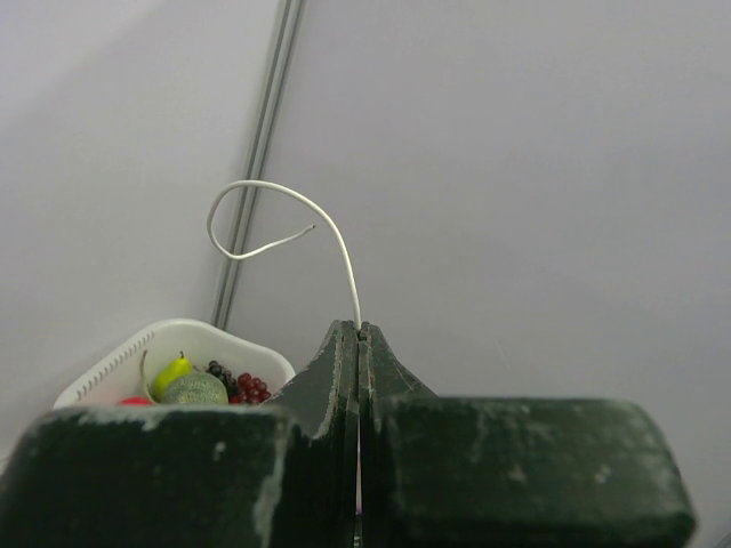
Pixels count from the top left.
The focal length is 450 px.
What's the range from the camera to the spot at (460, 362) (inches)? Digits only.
32.6
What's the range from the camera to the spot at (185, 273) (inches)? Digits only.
34.2
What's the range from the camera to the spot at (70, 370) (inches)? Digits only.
28.3
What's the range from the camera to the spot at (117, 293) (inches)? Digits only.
29.0
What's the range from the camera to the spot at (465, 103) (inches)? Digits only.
27.9
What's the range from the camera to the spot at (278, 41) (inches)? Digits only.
31.3
